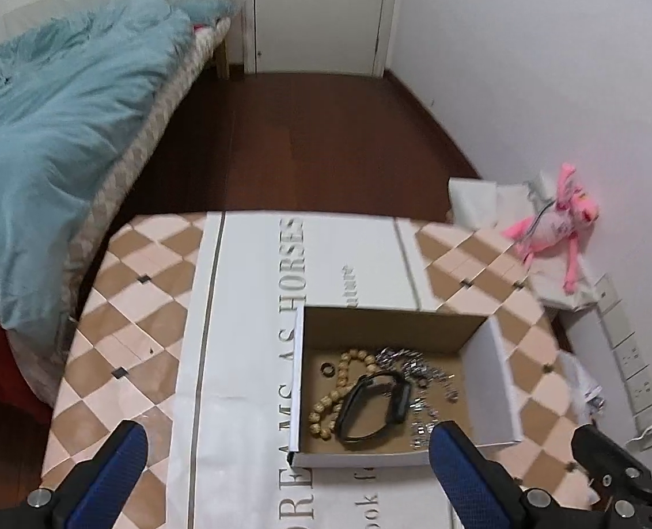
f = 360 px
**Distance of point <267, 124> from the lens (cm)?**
The camera is 156.5 cm from point <267, 124>.

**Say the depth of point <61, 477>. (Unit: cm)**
About 20.6 cm.

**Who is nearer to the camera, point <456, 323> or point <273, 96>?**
Point <456, 323> sits closer.

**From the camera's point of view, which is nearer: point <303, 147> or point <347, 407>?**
It looks like point <347, 407> is nearer.

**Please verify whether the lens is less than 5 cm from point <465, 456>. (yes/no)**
no

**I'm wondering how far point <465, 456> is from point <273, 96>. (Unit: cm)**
Somewhere around 203.2 cm.

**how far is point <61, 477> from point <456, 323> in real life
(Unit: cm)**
Around 39.4 cm, point to point.

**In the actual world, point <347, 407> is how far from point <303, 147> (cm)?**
Around 132.2 cm.

